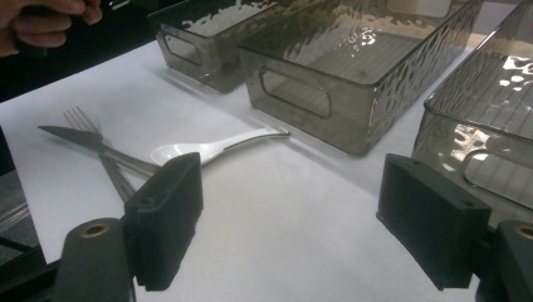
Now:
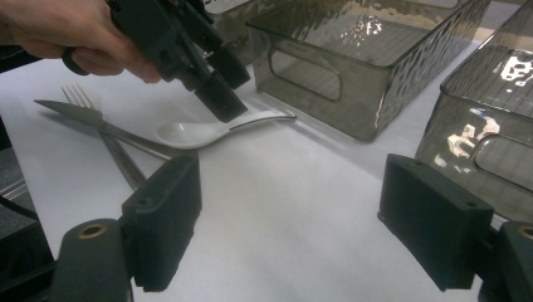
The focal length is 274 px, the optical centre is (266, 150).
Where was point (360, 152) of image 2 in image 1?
[353, 168]
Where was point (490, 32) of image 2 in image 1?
[483, 37]
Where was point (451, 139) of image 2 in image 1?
[440, 154]
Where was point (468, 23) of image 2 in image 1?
[458, 32]
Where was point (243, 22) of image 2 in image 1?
[235, 42]
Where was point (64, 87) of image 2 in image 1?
[66, 112]
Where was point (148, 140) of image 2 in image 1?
[146, 162]
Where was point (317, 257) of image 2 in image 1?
[310, 277]
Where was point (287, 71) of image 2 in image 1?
[278, 89]
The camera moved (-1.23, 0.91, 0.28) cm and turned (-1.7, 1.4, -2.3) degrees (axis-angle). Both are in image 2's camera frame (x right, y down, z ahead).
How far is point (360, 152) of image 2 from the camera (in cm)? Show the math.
In image 1: (353, 168)
Lens distortion: small
Without the rotation = (353, 168) rotated by (1.7, -1.4, 2.3) degrees = (345, 163)
Disparity in x = 345 − 360 = -15 px
Pixels from centre = 345 − 266 = 79 px
Depth = (focal length × move right − pixels from centre × move ahead) / disparity = (274 × (-1.23) − 79 × 0.28) / (-15) = (-337.02 − 22.12) / (-15) = -359.14 / (-15) = 23.9 cm
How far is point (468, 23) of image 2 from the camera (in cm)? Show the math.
In image 1: (458, 32)
Lens distortion: small
Without the rotation = (458, 32) rotated by (1.7, -1.4, 2.3) degrees = (455, 32)
Disparity in x = 455 − 468 = -13 px
Pixels from centre = 455 − 266 = 189 px
Depth = (focal length × move right − pixels from centre × move ahead) / disparity = (274 × (-1.23) − 189 × 0.28) / (-13) = (-337.02 − 52.92) / (-13) = -389.94 / (-13) = 30.0 cm
